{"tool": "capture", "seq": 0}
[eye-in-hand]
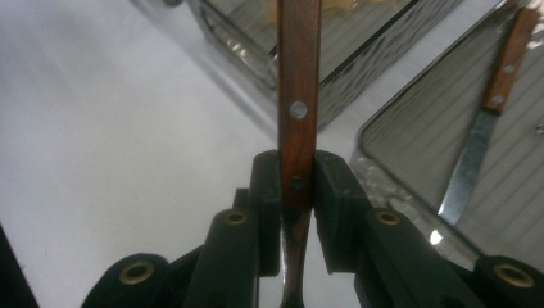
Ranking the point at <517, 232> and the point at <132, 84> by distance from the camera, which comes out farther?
the point at <132, 84>
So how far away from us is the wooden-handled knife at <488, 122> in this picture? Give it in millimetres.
203mm
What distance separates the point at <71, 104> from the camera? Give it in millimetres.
267mm
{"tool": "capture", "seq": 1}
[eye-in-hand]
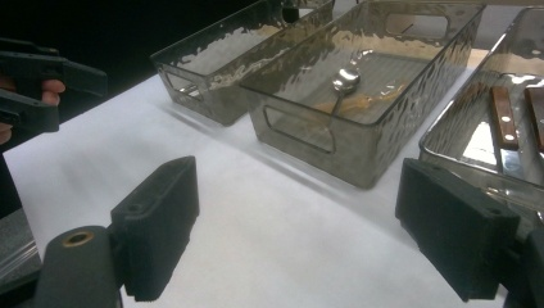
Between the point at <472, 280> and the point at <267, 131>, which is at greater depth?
the point at <267, 131>
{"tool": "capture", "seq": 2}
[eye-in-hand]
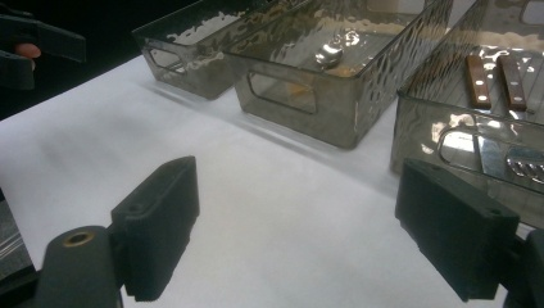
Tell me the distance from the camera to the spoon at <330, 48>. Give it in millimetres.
373mm
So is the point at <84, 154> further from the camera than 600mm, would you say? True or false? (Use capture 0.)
false
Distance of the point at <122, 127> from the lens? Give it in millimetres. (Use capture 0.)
252mm
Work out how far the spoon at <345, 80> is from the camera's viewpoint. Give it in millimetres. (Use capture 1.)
363mm
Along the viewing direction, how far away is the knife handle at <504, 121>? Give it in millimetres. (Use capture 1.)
264mm
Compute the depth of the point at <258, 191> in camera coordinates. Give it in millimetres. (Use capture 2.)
245mm
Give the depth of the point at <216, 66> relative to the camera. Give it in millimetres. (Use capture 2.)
353mm
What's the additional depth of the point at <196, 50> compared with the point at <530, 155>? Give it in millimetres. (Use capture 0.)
67mm
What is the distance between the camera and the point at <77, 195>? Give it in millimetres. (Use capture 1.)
330mm
